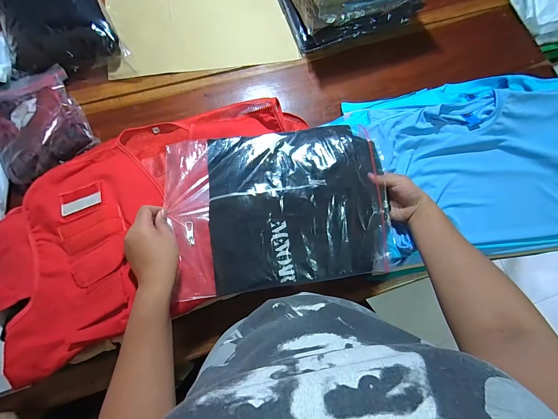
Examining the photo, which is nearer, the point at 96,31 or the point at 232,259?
the point at 232,259

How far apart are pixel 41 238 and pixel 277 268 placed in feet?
1.335

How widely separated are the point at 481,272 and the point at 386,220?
14.8 cm

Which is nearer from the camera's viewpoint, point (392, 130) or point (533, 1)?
point (392, 130)

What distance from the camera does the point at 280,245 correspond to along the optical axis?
17.34 inches

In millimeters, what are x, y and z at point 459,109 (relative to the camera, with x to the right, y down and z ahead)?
(377, -208, 537)

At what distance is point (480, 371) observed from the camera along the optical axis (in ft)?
0.526

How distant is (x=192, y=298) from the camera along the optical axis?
41.7cm

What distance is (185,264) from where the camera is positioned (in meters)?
0.431

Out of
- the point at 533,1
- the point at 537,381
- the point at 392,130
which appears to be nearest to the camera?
the point at 537,381

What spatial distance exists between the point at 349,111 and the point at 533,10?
2.335 feet

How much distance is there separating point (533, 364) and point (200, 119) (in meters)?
0.611

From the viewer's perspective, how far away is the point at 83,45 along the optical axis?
21.72 inches

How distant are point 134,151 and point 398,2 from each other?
645mm

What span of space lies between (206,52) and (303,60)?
243 mm

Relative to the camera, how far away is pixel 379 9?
22.31 inches

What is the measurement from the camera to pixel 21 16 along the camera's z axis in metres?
0.520

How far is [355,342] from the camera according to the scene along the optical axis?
0.802ft

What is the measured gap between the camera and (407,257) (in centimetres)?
48.2

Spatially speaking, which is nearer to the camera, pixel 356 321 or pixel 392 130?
pixel 356 321

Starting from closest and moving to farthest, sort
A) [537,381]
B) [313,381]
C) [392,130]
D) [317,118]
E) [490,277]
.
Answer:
[313,381] → [537,381] → [490,277] → [392,130] → [317,118]

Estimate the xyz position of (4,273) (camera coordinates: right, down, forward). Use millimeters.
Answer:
(-457, 106, 429)

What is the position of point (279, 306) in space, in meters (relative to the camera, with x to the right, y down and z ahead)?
(0.001, 0.130, 0.346)
